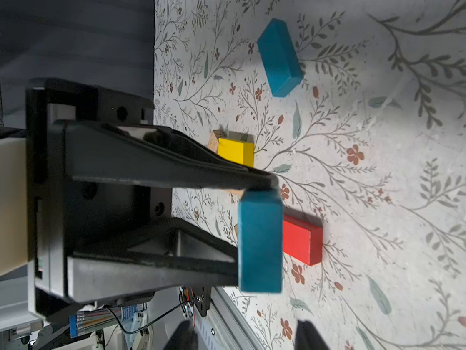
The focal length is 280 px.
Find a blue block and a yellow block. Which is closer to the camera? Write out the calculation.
Blue block: at (278, 54), depth: about 25.2 cm
Yellow block: at (236, 151), depth: about 32.2 cm
Comparison: 25.2 < 32.2
Closer to the camera: blue block
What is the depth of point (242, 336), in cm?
36.8
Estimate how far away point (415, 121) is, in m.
0.170
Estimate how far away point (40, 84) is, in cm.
11.5
